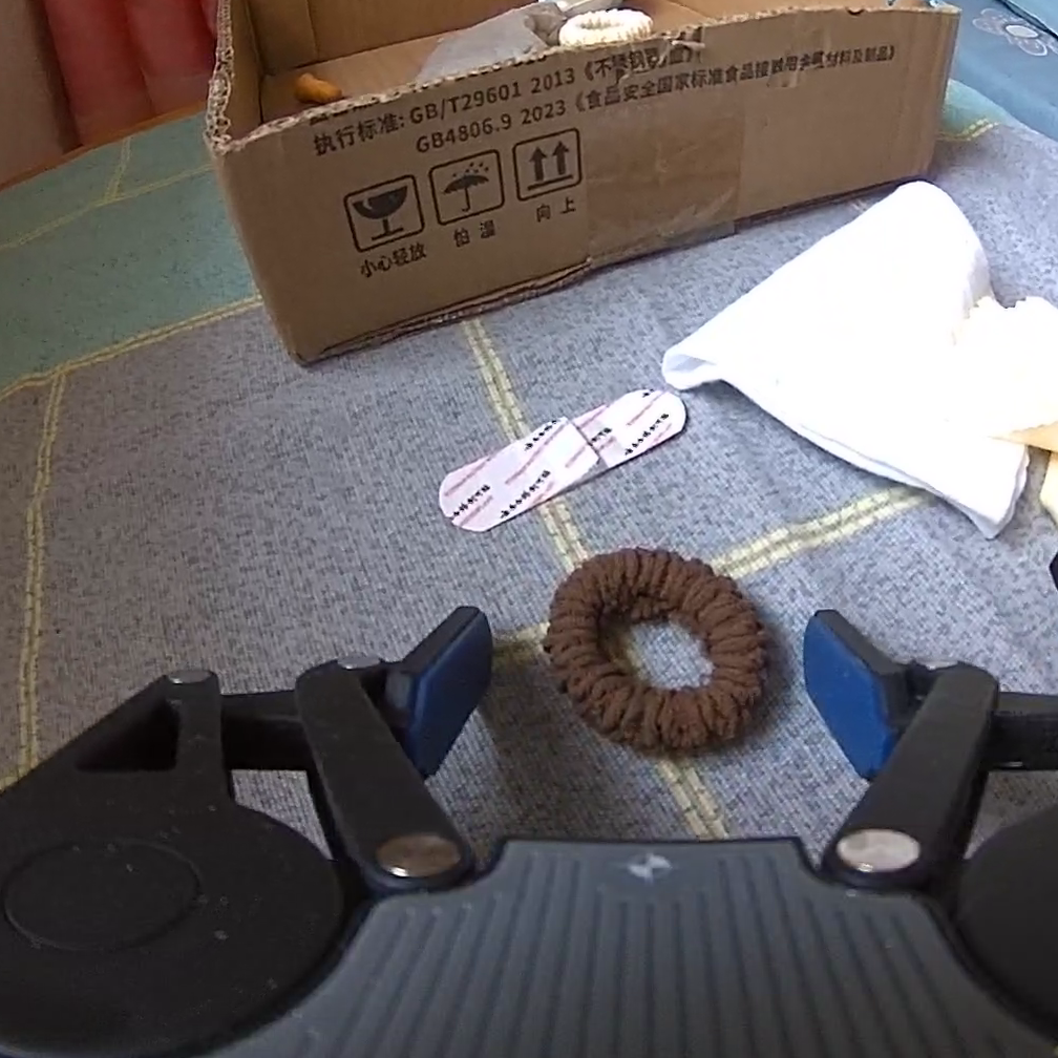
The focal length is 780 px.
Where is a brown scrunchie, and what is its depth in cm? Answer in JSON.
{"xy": [631, 585], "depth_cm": 16.2}
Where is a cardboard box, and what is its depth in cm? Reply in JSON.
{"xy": [403, 206], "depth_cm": 20.2}
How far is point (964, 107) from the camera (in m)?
0.356
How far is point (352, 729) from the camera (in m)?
0.081
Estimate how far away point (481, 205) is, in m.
0.214
